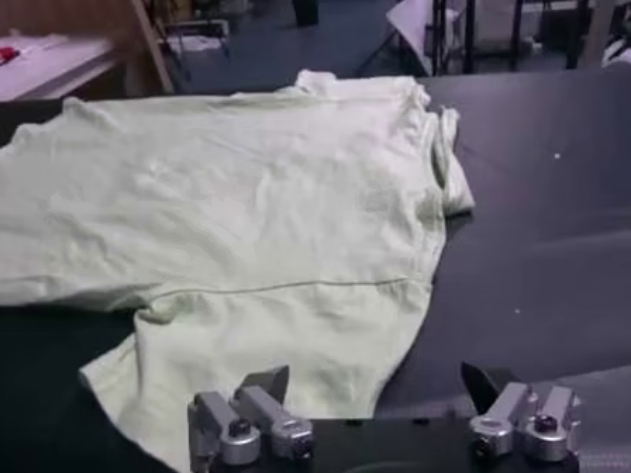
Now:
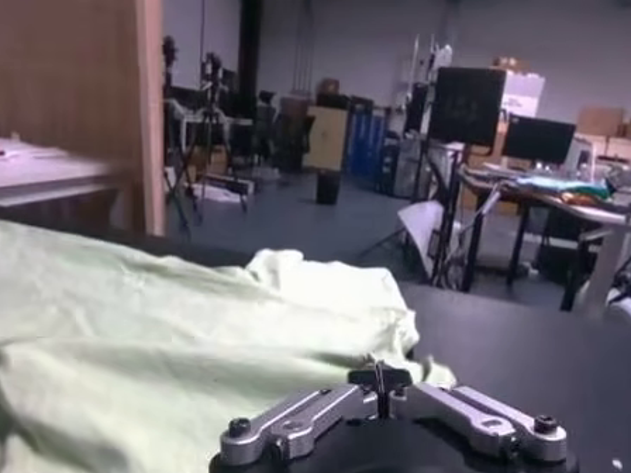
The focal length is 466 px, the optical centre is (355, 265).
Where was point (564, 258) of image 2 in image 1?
[563, 22]
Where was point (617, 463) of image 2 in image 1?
[558, 153]
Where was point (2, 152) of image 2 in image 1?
[17, 52]
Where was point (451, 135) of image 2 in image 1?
out of view
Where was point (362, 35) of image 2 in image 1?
out of view
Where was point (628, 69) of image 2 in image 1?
out of view
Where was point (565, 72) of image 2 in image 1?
out of view
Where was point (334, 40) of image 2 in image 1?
out of view
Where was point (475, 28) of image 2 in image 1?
out of view
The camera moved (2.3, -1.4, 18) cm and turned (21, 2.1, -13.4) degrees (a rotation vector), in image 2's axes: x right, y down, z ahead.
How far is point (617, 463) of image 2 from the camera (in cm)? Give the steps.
Match in image 1: (558, 153)
Lens distortion: small
Without the rotation = (558, 153) rotated by (-21, -2.1, 13.4) degrees = (538, 372)
Disparity in y = 372 − 463 = -91 px
Pixels from centre = 372 − 265 = 107 px
Depth = (focal length × move down − pixels from centre × move ahead) ÷ disparity = (466 × (-1.4) − 107 × 18) ÷ (-91) = (-652.4 − 1926) ÷ (-91) = -2578.4 ÷ (-91) = 28.3 cm
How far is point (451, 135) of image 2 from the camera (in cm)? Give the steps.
Match in image 1: out of view, so can't triangulate
Depth ≈ 209.3 cm
